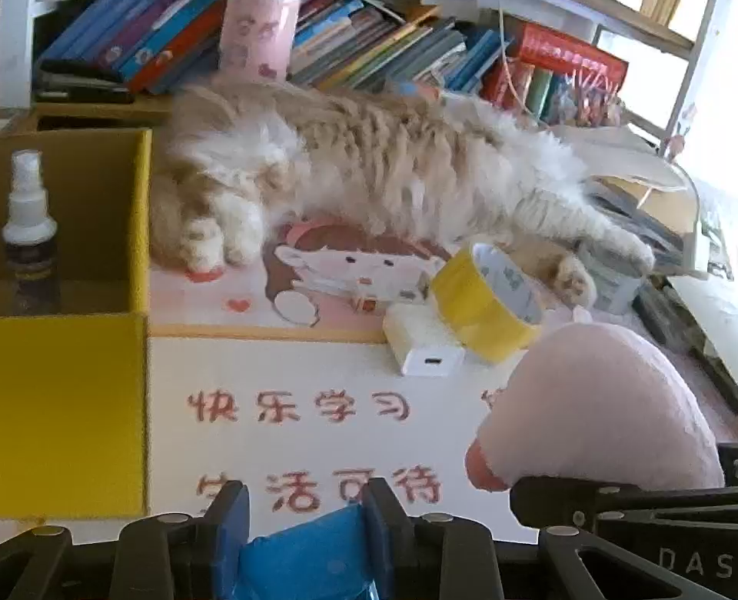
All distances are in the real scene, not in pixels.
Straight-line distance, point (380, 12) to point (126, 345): 68.0 centimetres.
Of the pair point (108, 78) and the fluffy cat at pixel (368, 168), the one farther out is point (108, 78).
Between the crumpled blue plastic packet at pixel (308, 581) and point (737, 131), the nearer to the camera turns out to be the crumpled blue plastic packet at pixel (308, 581).
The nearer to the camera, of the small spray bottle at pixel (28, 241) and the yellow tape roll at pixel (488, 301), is the small spray bottle.
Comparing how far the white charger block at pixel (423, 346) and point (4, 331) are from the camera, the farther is the white charger block at pixel (423, 346).
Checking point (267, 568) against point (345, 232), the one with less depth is point (267, 568).
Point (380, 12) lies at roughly 71.5 centimetres from the camera.
